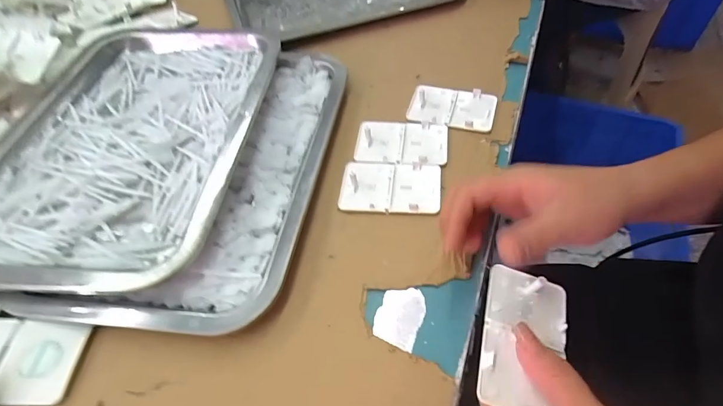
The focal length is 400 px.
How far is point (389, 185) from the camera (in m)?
0.347
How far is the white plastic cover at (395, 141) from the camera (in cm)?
38.2
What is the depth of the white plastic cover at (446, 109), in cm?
40.7
